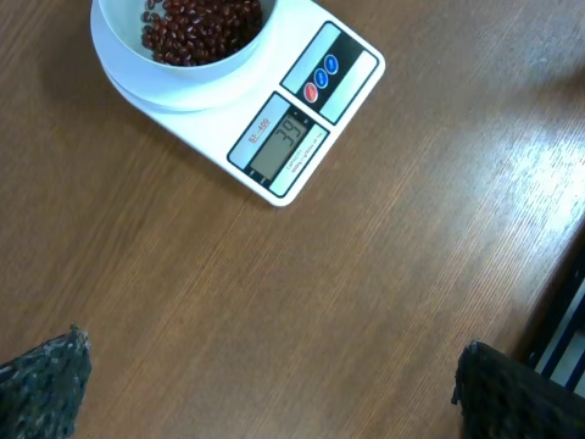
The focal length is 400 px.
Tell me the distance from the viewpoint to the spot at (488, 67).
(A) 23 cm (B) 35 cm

(B) 35 cm

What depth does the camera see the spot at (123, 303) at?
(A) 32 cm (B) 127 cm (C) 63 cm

(A) 32 cm

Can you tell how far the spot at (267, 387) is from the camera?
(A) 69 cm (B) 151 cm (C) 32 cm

(C) 32 cm

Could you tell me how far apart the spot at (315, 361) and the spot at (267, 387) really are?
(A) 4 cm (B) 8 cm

(A) 4 cm

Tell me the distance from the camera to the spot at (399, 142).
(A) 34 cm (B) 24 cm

(A) 34 cm

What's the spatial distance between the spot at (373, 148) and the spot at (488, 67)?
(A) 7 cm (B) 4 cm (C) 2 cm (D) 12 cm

(D) 12 cm

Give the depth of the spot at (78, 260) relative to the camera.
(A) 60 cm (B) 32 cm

(B) 32 cm

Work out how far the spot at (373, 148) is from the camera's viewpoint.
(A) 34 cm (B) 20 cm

(A) 34 cm

